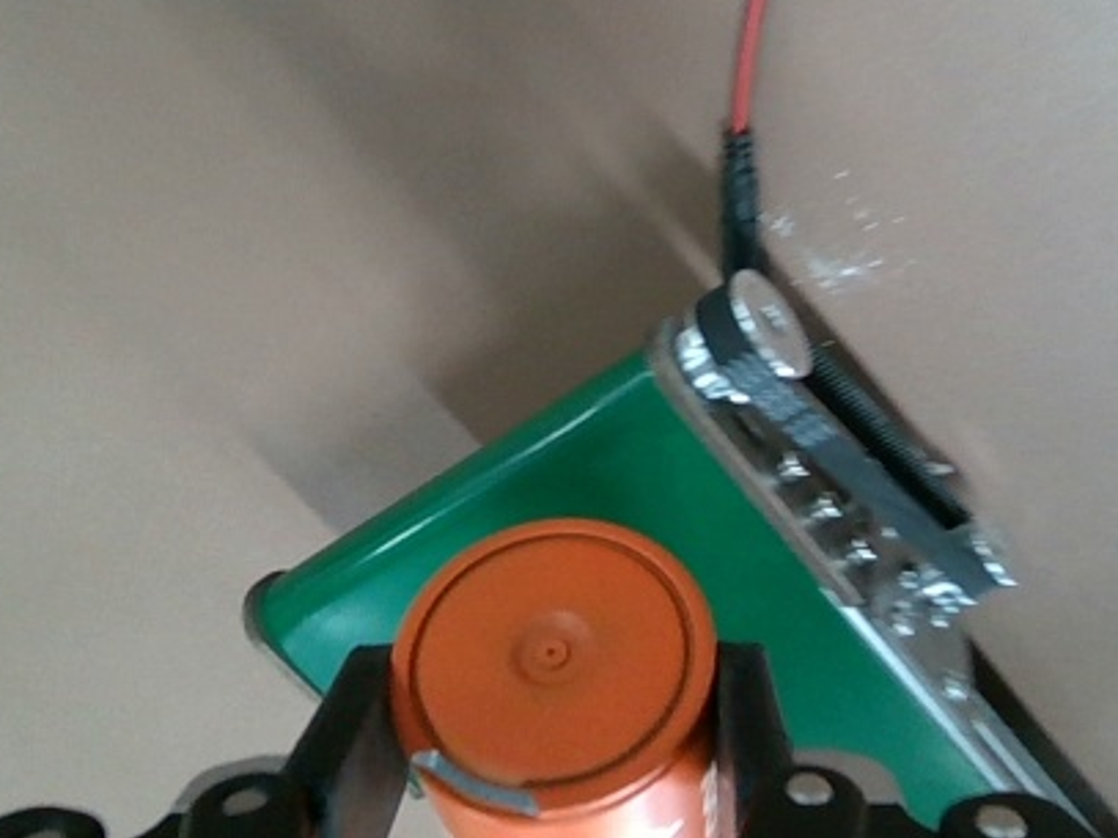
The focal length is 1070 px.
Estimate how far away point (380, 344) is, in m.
0.336
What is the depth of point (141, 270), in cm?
34.1
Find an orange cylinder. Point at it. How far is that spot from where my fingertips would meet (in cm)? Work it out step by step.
Where the fingertips would meet: at (560, 703), depth ~ 16.4 cm
Orange cylinder: at (553, 658), depth ~ 14.3 cm
Forward = object depth - fingertip depth = 14.3 - 16.4 = -2.1 cm
Right of the fingertips ~ 0.0 cm
Down from the fingertips ~ -1.4 cm
Distance = sqrt(forward**2 + right**2 + down**2) = sqrt((-2.1)**2 + 0.0**2 + (-1.4)**2) = 2.5 cm
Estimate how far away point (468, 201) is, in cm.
30.7
